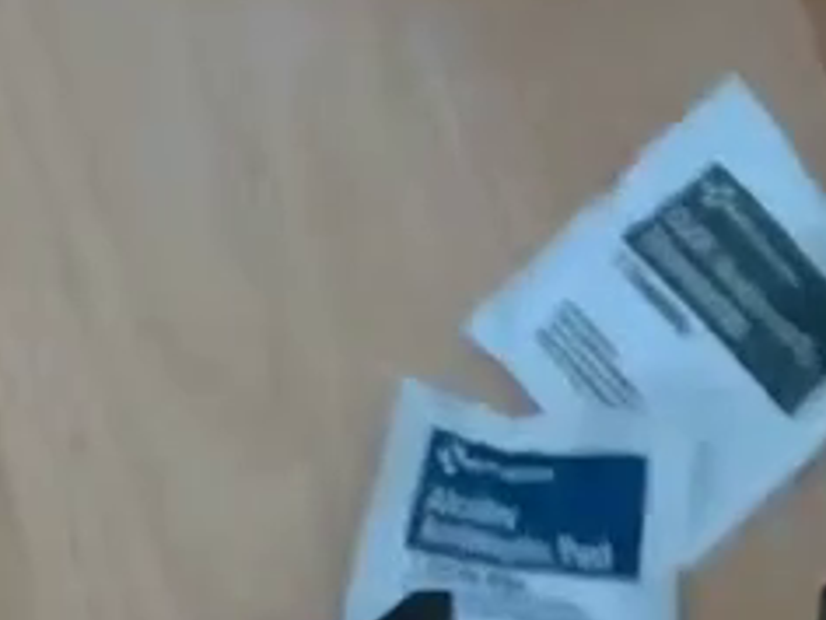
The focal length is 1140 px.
Against the white packet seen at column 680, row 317, is the blue label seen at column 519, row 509 positioned right or left in this shot?
Answer: Left.
Picture-wise, does getting the blue label to the white packet require moving it down or up?
Answer: Up.
Does the blue label span less than 3cm in width? Return a boolean.
Answer: True
